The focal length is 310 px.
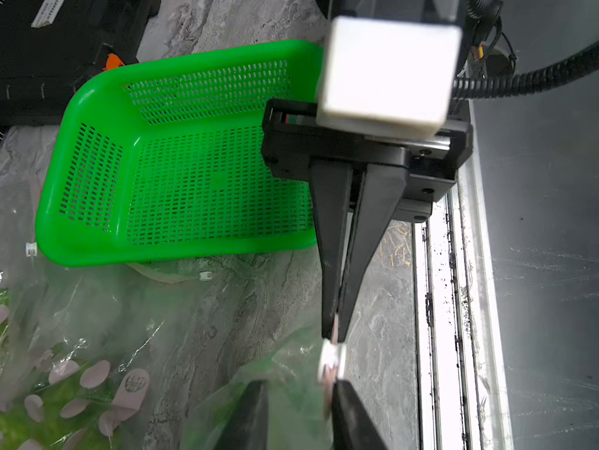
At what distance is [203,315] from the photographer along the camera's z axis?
40.2 centimetres

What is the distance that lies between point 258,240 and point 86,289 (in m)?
0.287

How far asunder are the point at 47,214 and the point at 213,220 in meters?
0.193

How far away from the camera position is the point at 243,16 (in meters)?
0.570

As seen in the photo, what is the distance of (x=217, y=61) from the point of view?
1.355ft

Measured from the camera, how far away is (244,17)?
0.569 m

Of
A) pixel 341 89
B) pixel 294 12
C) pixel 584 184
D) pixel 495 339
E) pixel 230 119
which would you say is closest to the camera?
pixel 341 89

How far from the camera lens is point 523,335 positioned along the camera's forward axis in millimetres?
338

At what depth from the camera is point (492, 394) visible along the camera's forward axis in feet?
1.067

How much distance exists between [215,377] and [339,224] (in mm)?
320

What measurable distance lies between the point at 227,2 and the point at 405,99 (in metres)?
0.665

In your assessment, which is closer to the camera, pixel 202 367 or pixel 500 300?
pixel 500 300

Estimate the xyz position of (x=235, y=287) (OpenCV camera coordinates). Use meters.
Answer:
(-0.084, 0.077, 0.407)

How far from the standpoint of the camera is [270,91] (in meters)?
0.451

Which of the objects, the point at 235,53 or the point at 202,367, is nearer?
the point at 202,367

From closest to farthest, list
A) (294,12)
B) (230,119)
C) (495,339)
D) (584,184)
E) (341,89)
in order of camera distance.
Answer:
1. (341,89)
2. (495,339)
3. (584,184)
4. (230,119)
5. (294,12)

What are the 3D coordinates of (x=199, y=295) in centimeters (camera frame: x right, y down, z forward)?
(-13.3, 8.7, 41.1)

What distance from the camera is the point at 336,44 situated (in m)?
0.063

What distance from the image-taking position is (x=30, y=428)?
0.291m

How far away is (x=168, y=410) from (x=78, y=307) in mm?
189

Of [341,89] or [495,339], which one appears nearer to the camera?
[341,89]

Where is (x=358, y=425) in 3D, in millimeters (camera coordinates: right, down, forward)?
(14, 44, 73)

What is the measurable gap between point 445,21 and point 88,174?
495 millimetres
